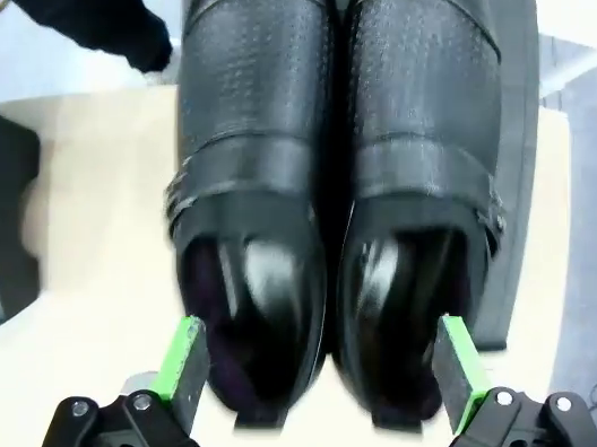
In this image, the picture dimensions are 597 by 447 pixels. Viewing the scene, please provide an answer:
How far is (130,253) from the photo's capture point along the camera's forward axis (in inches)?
13.30

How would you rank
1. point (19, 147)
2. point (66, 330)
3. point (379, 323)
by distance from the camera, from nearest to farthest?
point (379, 323) → point (19, 147) → point (66, 330)

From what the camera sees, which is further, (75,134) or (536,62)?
(75,134)

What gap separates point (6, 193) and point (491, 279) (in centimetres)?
39.3

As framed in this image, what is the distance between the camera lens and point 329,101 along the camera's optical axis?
0.580 ft

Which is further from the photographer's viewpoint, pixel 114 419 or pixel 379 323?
pixel 379 323

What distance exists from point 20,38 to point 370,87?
1.543m

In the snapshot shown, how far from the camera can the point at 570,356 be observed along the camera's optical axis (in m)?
1.135

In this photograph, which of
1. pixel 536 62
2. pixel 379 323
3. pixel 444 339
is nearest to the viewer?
pixel 444 339

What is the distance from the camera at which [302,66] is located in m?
0.168

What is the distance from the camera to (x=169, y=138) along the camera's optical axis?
1.089 feet

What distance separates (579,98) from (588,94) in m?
0.050

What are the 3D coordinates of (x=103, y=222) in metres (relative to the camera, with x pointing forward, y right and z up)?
(0.340, -0.175, 0.000)

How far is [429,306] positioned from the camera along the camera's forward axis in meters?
0.152

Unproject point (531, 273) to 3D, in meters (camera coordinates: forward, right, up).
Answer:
(0.310, 0.200, -0.044)

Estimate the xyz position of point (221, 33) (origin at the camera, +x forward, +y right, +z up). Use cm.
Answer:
(16.8, -3.5, 8.5)

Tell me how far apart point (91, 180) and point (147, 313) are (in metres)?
0.131

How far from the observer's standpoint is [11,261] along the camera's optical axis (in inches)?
12.15

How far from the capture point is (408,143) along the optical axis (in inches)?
6.12

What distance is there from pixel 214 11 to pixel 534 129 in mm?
198

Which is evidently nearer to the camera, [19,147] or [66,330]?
[19,147]

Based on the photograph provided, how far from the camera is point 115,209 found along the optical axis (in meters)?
0.338

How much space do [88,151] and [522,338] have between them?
0.425 m
